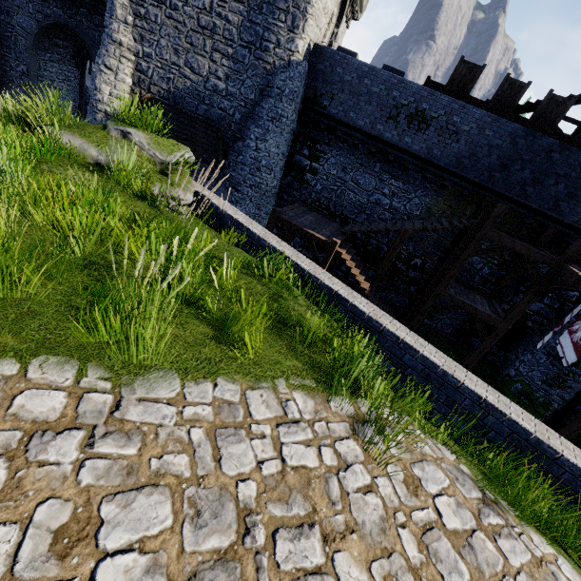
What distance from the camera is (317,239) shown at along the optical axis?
42.9 ft

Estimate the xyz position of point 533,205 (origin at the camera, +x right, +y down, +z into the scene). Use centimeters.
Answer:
(1099, -383, 1394)

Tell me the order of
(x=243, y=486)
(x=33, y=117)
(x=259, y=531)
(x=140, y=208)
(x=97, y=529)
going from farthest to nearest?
(x=33, y=117) > (x=140, y=208) > (x=243, y=486) > (x=259, y=531) > (x=97, y=529)

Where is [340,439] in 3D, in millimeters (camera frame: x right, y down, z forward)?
(501, 1499, 3076)

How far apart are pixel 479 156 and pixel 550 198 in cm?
353

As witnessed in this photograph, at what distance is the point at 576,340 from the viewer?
1128 cm

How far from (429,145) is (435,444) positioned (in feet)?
48.3

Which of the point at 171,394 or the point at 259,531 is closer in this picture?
the point at 259,531

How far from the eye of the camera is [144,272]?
4025 millimetres

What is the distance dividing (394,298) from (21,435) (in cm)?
1812

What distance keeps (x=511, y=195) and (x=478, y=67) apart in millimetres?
5912

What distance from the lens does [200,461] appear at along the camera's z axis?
238cm

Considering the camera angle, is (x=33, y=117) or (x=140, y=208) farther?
(x=33, y=117)

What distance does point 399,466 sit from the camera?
10.2ft

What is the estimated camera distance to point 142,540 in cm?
187

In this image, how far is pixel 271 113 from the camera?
1475 centimetres

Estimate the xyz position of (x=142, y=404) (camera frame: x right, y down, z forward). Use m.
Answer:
(-1.26, 0.96, 2.55)

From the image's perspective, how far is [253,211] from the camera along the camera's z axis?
16774 mm

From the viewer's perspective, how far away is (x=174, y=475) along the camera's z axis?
87.2 inches

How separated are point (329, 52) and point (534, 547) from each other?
1825cm

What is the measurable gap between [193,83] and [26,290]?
16.3m

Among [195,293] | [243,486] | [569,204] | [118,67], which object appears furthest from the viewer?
[118,67]

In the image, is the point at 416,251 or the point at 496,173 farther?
the point at 416,251
